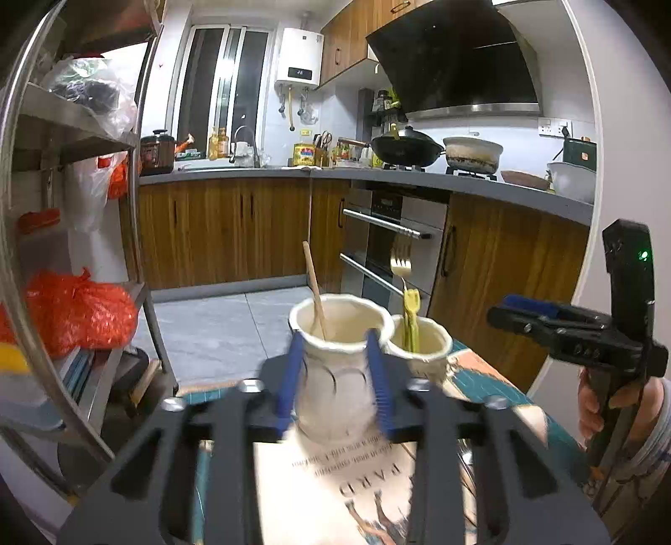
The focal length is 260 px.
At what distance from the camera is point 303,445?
214mm

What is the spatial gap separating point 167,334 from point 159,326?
10.1 centimetres

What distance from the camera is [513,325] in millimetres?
161

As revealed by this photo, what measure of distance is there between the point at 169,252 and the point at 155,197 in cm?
33.6

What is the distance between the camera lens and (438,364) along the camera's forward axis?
0.22 metres

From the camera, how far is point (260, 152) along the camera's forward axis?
1.78 m

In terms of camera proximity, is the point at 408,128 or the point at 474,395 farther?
the point at 408,128

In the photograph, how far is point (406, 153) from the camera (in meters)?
1.06

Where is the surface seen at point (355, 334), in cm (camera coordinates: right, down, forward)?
(2.2, 5.6, 23.8)

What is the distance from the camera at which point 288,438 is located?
0.722 ft

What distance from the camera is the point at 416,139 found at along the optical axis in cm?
99.5

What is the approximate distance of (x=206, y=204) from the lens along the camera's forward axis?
1.31 metres

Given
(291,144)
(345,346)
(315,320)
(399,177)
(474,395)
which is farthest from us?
(291,144)

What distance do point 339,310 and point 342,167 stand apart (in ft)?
4.87

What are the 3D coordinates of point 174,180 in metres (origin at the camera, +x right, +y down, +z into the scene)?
(-0.873, -0.523, 1.163)

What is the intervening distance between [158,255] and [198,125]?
113.9 cm

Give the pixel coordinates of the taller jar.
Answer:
[336,390]

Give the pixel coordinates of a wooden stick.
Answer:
(313, 289)

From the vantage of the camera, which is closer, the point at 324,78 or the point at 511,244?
the point at 511,244
